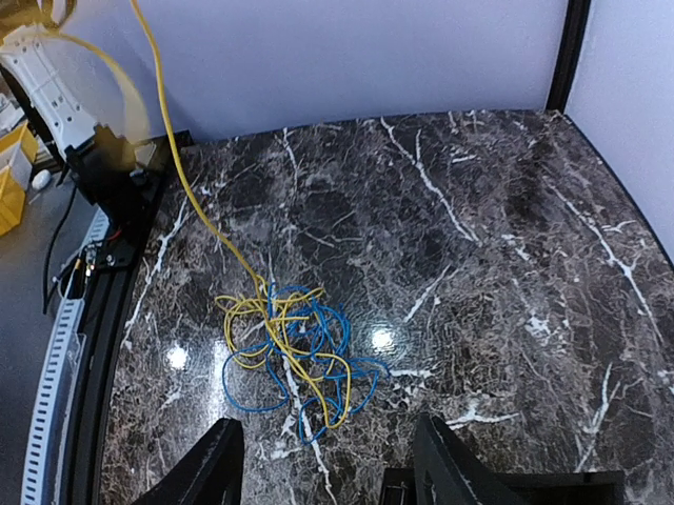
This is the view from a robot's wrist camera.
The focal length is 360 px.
From the camera, how far is the point at (542, 480)?
a) 10 centimeters
b) 18 centimeters
Answer: b
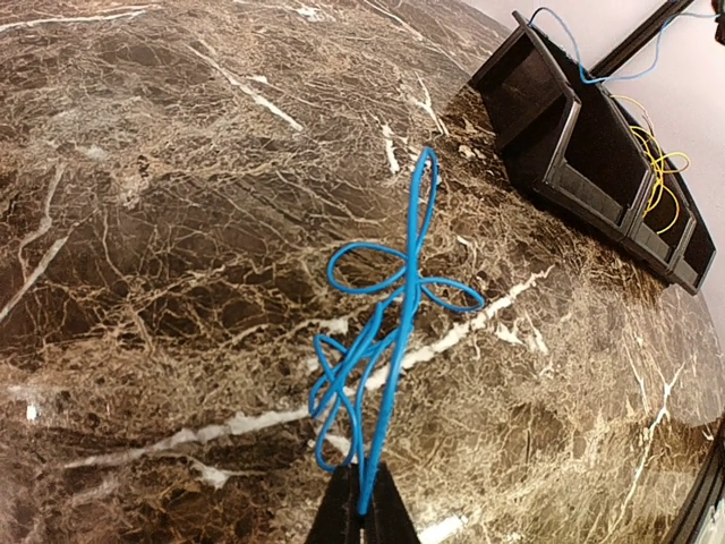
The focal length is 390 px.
From the camera, how far is the point at (591, 152)?
a) 30 centimeters
b) 16 centimeters
c) 4 centimeters
d) 8 centimeters
Answer: a
